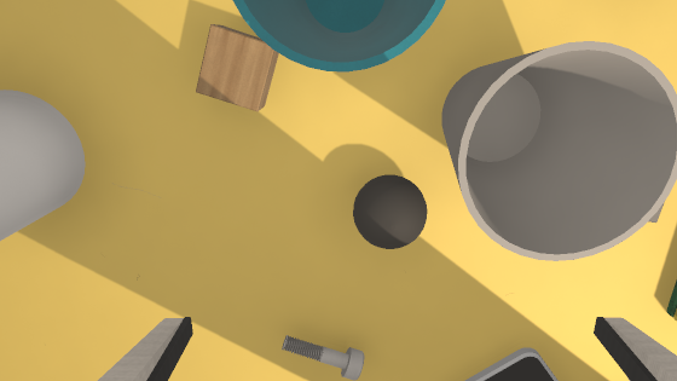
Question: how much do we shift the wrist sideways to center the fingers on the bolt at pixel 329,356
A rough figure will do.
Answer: left by 3 cm

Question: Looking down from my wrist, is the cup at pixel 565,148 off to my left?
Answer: no

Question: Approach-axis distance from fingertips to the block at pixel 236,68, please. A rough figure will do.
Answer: 14 cm

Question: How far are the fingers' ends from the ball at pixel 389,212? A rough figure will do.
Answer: 12 cm

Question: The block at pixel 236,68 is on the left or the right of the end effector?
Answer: left

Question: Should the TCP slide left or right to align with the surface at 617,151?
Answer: right

